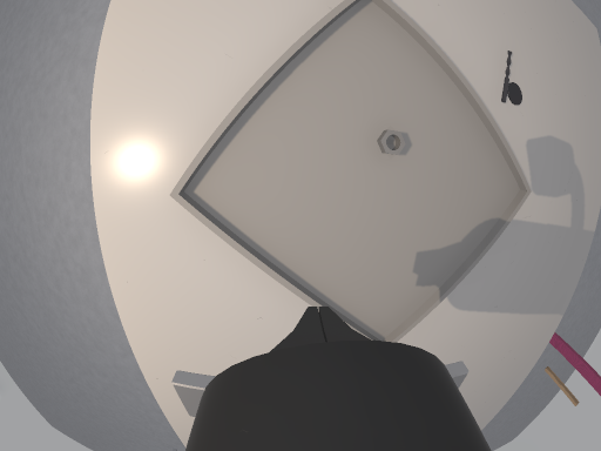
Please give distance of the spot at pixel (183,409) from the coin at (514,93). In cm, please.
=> about 52cm
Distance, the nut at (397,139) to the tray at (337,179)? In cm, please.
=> about 5cm
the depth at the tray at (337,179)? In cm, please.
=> about 17cm
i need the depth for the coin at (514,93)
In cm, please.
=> about 15cm
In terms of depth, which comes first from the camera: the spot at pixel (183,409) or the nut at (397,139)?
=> the nut at (397,139)
